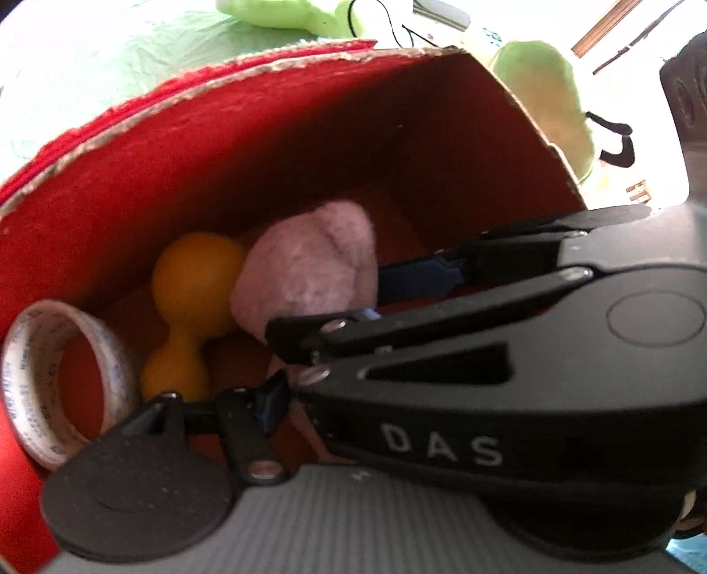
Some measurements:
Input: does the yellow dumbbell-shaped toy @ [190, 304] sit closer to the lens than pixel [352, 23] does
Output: Yep.
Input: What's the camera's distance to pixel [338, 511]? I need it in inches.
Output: The depth is 1.9 inches.
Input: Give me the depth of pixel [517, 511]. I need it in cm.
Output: Somewhere near 4.5 centimeters.
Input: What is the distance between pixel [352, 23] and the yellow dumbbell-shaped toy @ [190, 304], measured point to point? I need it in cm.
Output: Approximately 25.2 centimeters.
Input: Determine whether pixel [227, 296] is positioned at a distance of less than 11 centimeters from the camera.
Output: Nope.
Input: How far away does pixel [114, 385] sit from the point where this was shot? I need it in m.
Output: Roughly 0.113 meters from the viewpoint.
